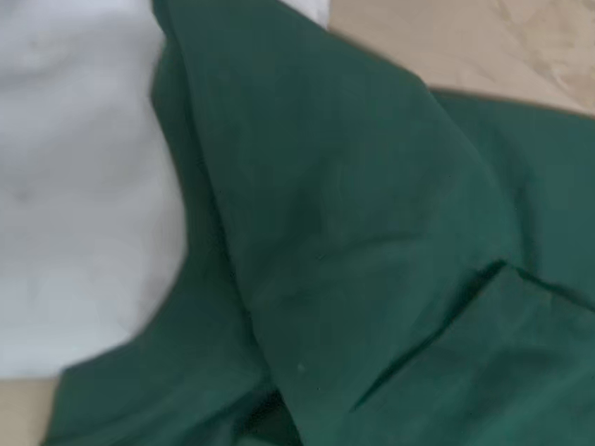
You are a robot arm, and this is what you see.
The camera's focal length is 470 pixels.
- Estimate the depth separation of the surface at column 139, row 19 relative to the surface at column 252, row 157. [cm] Format: JSON
- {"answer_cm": 3.6}
- How far is the surface at column 226, row 389 from where the picture was taken in cm? Format: JSON
- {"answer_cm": 18.8}
- distance from camera to the surface at column 6, row 275 in cm? Format: JSON
- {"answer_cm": 18.6}
- Please report the distance between the lens and the surface at column 97, row 228. [cm] Format: JSON
- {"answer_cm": 19.0}
- How far do you reckon the surface at column 269, row 180 is from the surface at column 97, row 228 in cm? Format: JSON
- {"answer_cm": 6.4}
- Looking at this photo, what's the depth of the surface at column 493, row 332 in cm? Format: JSON
- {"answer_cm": 20.6}
- How far away does the surface at column 269, row 180 sit from the point where this was shot in cm? Format: JSON
- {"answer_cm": 19.6}
